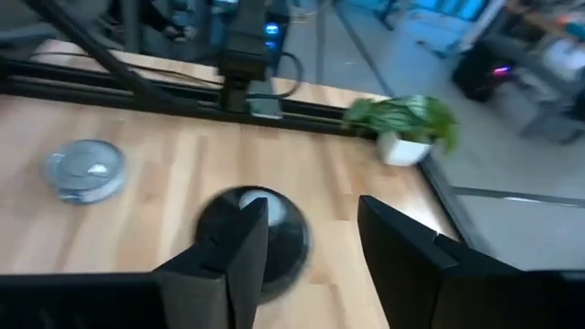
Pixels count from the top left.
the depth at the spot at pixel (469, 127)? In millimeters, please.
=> Roughly 2658 mm.
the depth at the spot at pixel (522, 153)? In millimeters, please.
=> Roughly 2568 mm.
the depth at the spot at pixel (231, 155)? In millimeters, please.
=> Roughly 486 mm.
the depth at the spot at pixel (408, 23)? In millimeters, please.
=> Roughly 4510 mm.
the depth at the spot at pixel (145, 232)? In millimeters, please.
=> Roughly 358 mm.
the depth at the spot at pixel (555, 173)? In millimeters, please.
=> Roughly 2464 mm.
